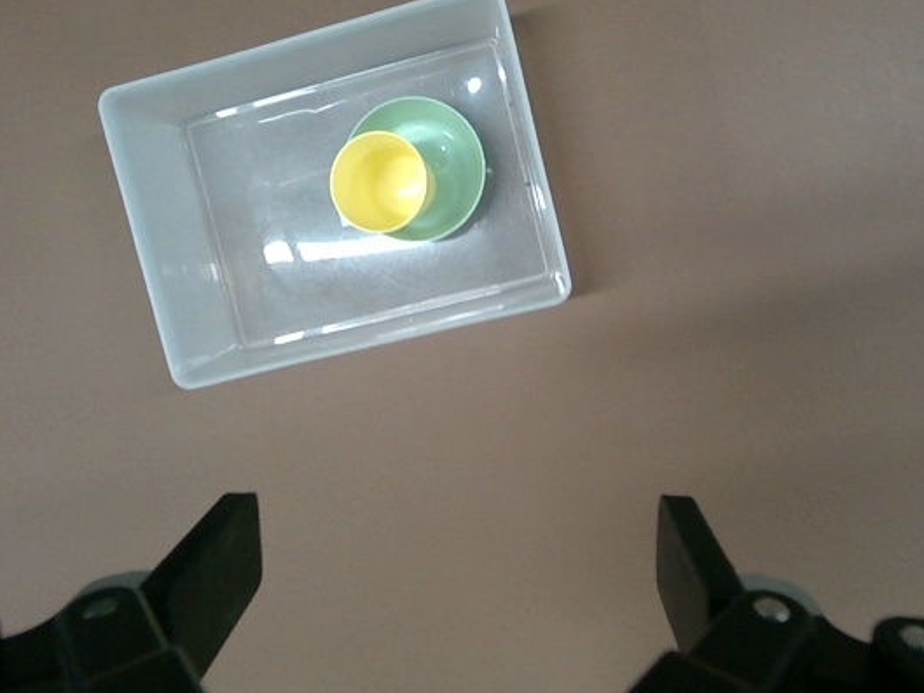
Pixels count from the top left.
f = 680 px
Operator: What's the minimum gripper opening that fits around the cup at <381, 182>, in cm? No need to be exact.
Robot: Approx. 8 cm
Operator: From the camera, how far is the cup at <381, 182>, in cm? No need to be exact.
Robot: Approx. 56 cm
